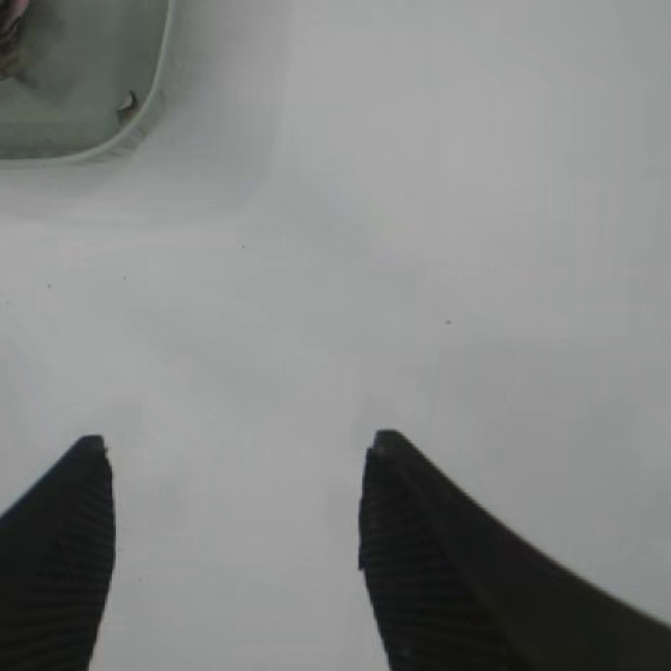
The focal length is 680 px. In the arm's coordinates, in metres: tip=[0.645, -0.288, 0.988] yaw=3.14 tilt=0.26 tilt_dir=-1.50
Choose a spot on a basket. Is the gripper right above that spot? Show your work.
Basket: at (95, 49)
Going straight down, the gripper lands at: (234, 294)
Offset right in the image: about -0.060 m
Offset up in the image: about 0.108 m
Image right, in the arm's axes = (cos(yaw), sin(yaw)) = (cos(3.14), sin(3.14)) = (-1.000, 0.002)
Image up, in the arm's axes = (-sin(yaw), cos(yaw)) = (-0.002, -1.000)
Move = offset right * image right + offset up * image up = -0.060 * (-1.000, 0.002) + 0.108 * (-0.002, -1.000) = (0.060, -0.108) m
New position = tip + move = (0.645, -0.288) + (0.060, -0.108) = (0.705, -0.396) m
Length of the move = sqrt(0.060^2 + (-0.108)^2) = 0.124 m
Lined up (within 0.02 m)? 0.124 >= 0.02, so no
